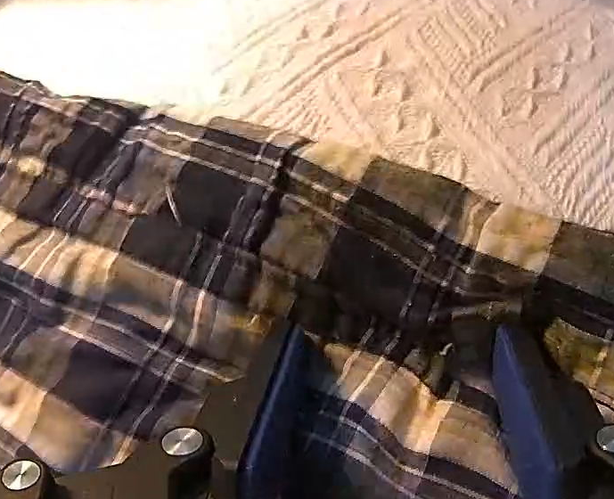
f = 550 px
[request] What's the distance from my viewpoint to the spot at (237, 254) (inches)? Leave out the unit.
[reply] 5.0
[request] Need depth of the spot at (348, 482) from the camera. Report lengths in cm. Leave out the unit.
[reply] 10.6
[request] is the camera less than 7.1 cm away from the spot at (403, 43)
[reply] no
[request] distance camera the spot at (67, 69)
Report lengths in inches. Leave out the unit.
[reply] 8.0
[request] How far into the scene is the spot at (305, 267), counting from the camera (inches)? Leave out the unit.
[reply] 4.8
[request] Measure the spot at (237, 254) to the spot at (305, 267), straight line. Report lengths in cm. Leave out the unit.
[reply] 1.7
